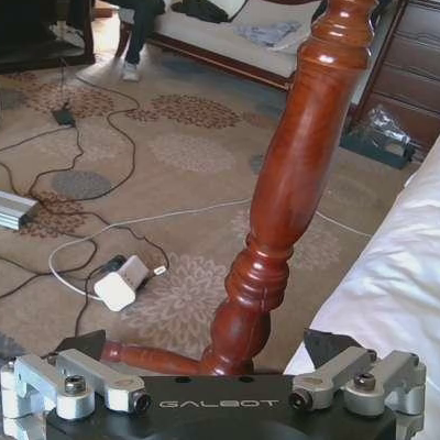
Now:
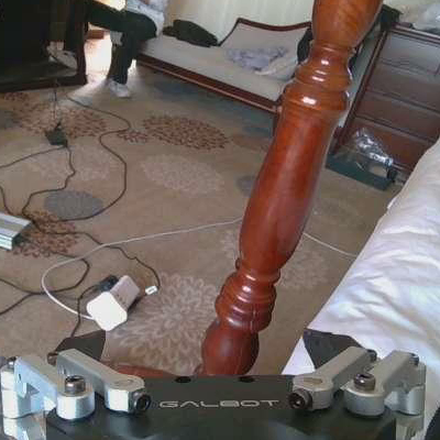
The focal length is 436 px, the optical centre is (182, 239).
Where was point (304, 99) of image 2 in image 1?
[320, 57]
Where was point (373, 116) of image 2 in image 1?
[390, 92]
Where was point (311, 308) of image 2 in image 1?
[325, 288]
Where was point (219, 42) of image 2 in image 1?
[230, 18]
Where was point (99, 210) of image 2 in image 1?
[107, 190]
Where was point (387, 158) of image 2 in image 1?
[404, 136]
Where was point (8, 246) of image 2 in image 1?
[15, 227]
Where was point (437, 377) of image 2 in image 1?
out of view
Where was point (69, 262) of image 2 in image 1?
[77, 242]
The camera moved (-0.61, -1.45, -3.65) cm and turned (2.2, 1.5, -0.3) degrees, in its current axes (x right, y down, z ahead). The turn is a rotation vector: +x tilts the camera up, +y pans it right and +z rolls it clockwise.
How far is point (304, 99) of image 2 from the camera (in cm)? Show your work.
Same point in image 1: (320, 57)
Lens distortion: small
With the camera's turn undone = (320, 57) rotated by (-2.2, -1.5, 0.3) degrees = (306, 78)
Disparity in y = 78 − 99 = -21 px
Pixels from centre = 78 − 239 = -161 px
Depth = (focal length × move down − pixels from centre × move ahead) ÷ disparity = (436 × (-1.45) − (-161) × (-3.65)) ÷ (-21) = (-632.2 − 587.65) ÷ (-21) = -1219.85 ÷ (-21) = 58.1 cm
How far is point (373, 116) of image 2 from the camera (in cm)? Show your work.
Same point in image 1: (390, 92)
Lens distortion: small
With the camera's turn undone = (390, 92) rotated by (-2.2, -1.5, 0.3) degrees = (374, 113)
Disparity in y = 113 − 116 = -3 px, too small to triangulate
Depth ≈ 287.5 cm
